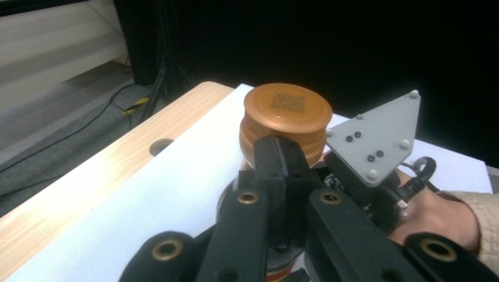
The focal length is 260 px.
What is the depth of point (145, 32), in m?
1.31
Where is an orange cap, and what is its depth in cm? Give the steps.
Pixel: (288, 112)
Edge pixels: (241, 123), (326, 125)
Apparent size = sqrt((326 - 241)^2 + (125 - 123)^2) = 85 px
Actual size: about 3.7 cm
Depth = focal length * actual size / apparent size = 260 * 3.7 / 85 = 11.3 cm
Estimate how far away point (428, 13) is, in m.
0.69
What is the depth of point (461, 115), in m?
0.78
